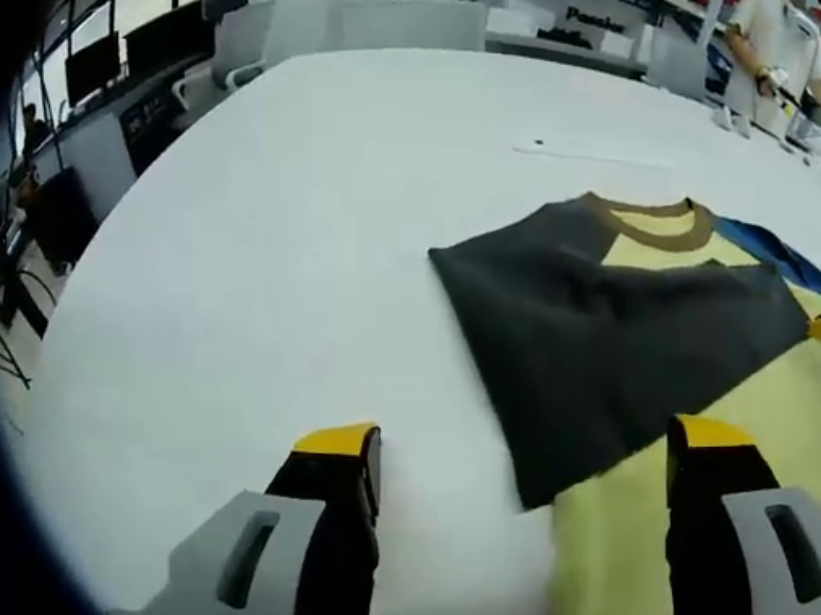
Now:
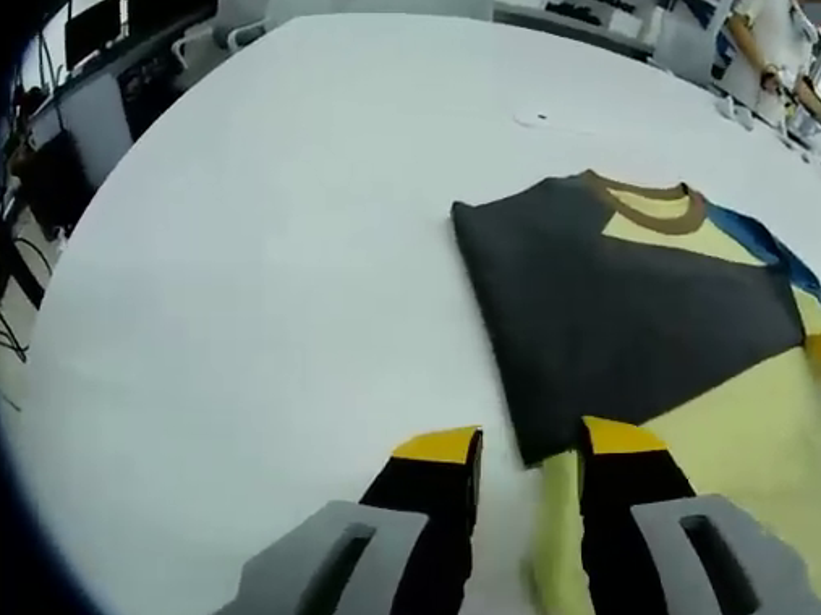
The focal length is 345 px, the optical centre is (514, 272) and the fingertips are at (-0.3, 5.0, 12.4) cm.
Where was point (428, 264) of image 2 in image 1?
[419, 303]
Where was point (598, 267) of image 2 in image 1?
[603, 292]
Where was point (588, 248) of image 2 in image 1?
[591, 272]
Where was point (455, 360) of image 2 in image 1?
[447, 399]
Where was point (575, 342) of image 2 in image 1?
[580, 371]
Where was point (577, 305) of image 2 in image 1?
[581, 332]
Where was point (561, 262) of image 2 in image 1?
[563, 290]
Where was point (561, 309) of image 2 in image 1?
[564, 339]
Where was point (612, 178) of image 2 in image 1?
[615, 200]
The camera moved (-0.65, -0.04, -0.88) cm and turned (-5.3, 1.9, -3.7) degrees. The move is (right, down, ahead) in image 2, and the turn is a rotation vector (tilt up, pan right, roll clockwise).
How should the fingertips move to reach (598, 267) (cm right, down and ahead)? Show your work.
Same point in image 1: (603, 292)
Lens distortion: small
With the camera's turn undone = (603, 292) rotated by (5.3, -1.9, 3.7) degrees = (590, 265)
Parallax in x = 590 − 598 = -8 px, too small to triangulate
Depth by eye ≈ 20.8 cm
Right of the camera = (x − centre x) × depth / focal length = (598 − 514) × 20.8 / 345 = 5.1 cm
Down from the camera = (y − centre y) × depth / focal length = (267 − 272) × 20.8 / 345 = -0.3 cm
Offset = (right, down, depth) − fingertips = (5.1, -0.3, 20.8) − (-0.3, 5.0, 12.4) = (5.4, -5.3, 8.4) cm
Between the fingers? no
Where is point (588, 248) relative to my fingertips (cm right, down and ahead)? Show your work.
Same point in image 1: (591, 272)
Lens distortion: small
With the camera's turn undone = (591, 272) rotated by (5.3, -1.9, 3.7) degrees = (580, 245)
Parallax in x = 580 − 588 = -8 px, too small to triangulate
Depth by eye ≈ 21.7 cm
Right of the camera = (x − centre x) × depth / focal length = (588 − 514) × 21.7 / 345 = 4.7 cm
Down from the camera = (y − centre y) × depth / focal length = (248 − 272) × 21.7 / 345 = -1.5 cm
Offset = (right, down, depth) − fingertips = (4.7, -1.5, 21.7) − (-0.3, 5.0, 12.4) = (5.0, -6.5, 9.3) cm
Between the fingers? no
